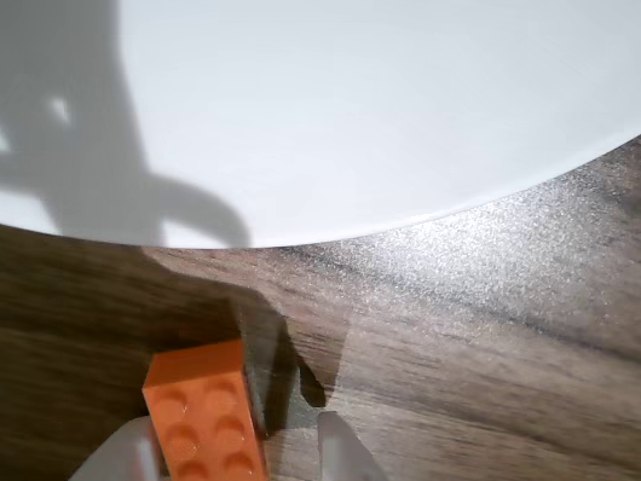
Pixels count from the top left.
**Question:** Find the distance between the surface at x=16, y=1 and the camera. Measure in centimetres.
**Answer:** ~5.9 cm

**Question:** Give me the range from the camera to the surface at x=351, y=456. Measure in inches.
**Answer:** ~3.2 in

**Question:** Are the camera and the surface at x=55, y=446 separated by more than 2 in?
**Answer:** yes

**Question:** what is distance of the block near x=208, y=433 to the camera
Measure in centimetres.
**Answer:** ~7.8 cm

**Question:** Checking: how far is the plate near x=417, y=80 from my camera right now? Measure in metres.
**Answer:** ~0.073 m

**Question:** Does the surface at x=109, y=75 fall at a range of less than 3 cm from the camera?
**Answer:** no

